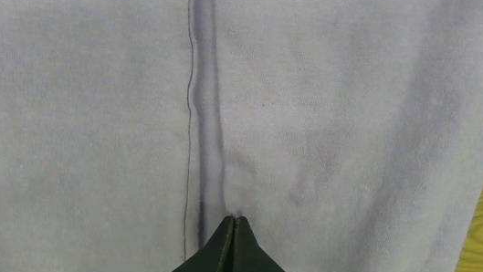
What is the Euclidean distance from the gripper fingertips to the cloth @ <320, 98>?
6.2 cm.

